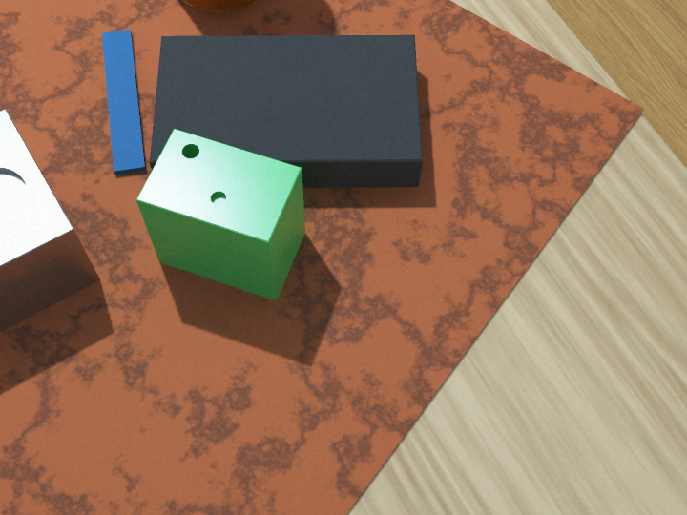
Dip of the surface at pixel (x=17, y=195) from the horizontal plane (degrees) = 0
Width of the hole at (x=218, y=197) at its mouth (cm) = 0.7
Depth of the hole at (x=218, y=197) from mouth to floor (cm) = 0.3
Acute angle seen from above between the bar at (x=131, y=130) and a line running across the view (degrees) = 80
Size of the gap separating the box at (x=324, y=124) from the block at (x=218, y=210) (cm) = 0.4
